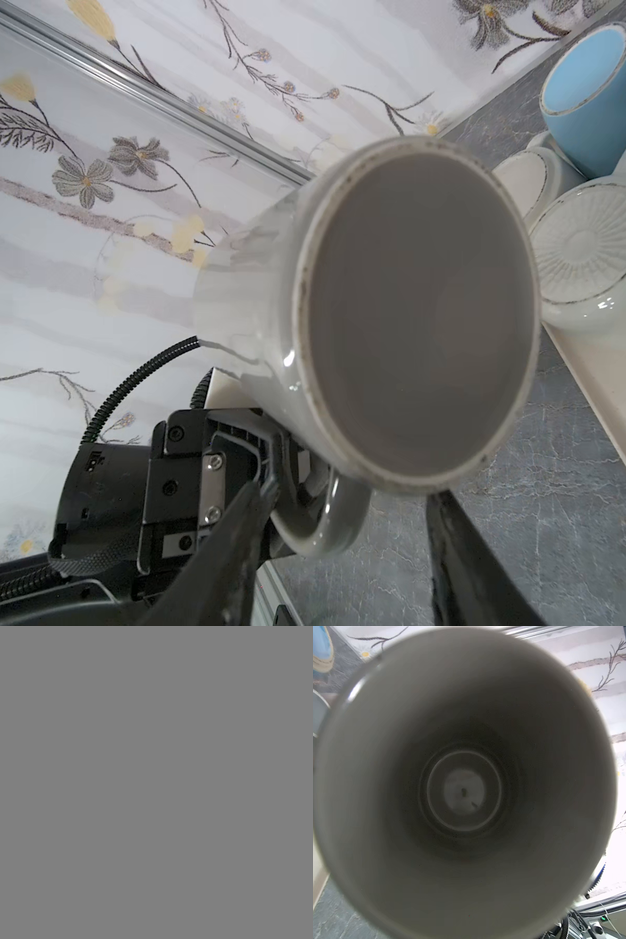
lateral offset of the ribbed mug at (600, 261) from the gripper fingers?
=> 143mm to the right.
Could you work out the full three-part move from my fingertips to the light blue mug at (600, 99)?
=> 158mm to the right / 96mm up / 183mm forward.
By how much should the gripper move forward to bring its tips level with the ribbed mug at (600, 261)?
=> 123mm.
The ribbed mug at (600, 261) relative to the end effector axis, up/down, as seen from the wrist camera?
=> 21mm up.
